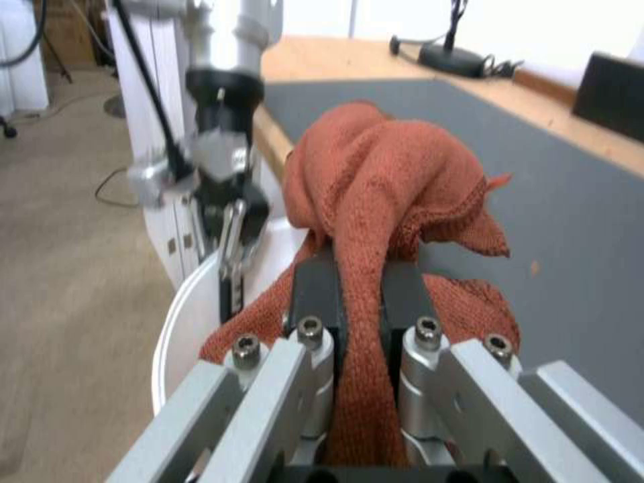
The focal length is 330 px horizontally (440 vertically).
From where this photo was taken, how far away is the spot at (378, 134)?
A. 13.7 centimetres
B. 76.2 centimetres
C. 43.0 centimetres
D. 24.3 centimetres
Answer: A
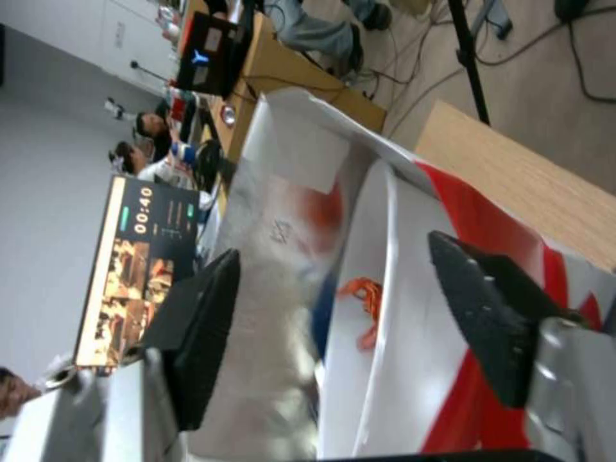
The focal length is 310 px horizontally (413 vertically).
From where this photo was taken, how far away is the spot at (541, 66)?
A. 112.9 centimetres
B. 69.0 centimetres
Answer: A
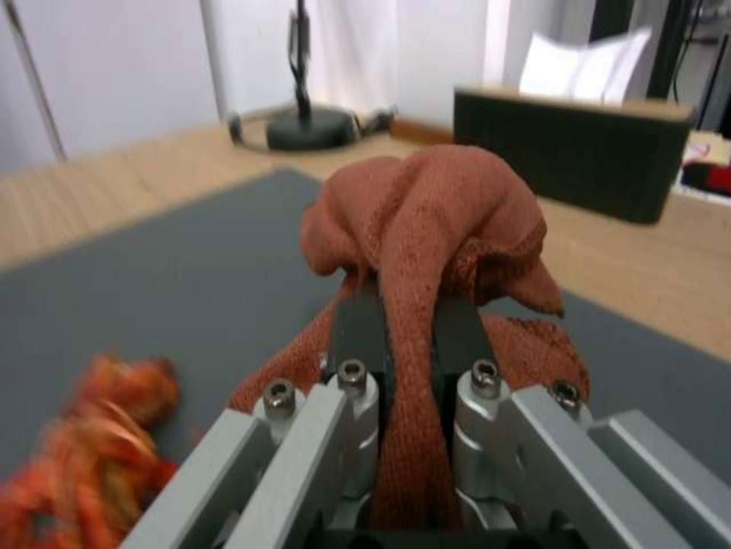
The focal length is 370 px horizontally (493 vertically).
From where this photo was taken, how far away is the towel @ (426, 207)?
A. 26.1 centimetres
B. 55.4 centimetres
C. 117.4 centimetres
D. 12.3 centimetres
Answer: D
